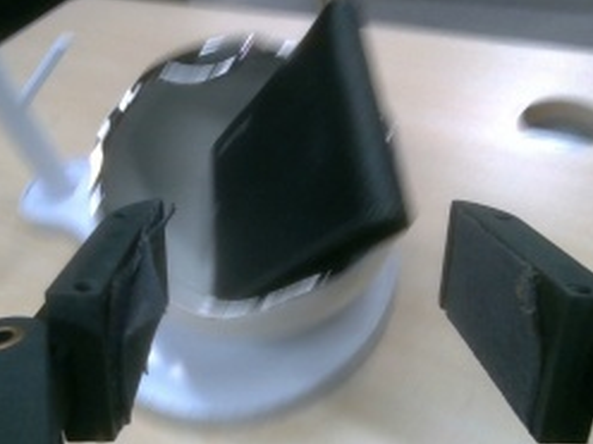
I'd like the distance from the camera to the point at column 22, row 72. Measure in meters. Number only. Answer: 0.491
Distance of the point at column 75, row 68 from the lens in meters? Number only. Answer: 0.481
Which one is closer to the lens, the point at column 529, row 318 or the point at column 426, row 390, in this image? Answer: point at column 529, row 318
